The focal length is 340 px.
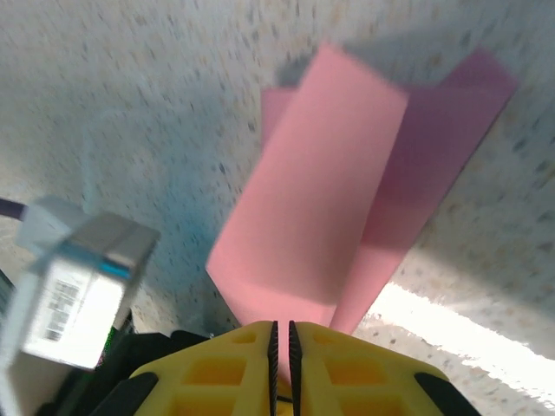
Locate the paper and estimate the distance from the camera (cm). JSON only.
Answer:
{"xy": [313, 198], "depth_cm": 12.5}

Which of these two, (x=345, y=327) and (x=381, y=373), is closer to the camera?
(x=381, y=373)

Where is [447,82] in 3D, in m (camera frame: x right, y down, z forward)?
(0.049, -0.037, 0.097)

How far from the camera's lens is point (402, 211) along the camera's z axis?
0.110m

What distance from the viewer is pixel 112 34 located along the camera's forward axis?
191mm

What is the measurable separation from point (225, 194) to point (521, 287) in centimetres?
11.9

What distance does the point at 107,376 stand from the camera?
0.133 metres

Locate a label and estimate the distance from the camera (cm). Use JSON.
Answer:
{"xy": [75, 276], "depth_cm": 10.1}

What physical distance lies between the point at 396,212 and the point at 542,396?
0.221 feet

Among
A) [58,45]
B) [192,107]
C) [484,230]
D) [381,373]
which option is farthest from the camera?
[58,45]

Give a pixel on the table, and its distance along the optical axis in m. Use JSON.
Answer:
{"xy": [130, 87], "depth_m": 0.191}

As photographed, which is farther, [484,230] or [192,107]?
[192,107]

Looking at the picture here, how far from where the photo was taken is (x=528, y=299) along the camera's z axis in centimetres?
9.6

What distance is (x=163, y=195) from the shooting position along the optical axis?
19.3cm

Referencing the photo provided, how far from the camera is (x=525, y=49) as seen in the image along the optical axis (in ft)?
0.280

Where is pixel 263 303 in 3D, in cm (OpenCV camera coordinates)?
(-0.7, 4.0, 14.7)

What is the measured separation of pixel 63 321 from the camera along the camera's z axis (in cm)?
10.4

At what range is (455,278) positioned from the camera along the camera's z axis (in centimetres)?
10.7

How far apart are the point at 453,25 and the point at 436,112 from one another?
23mm

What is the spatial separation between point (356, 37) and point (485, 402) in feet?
0.413
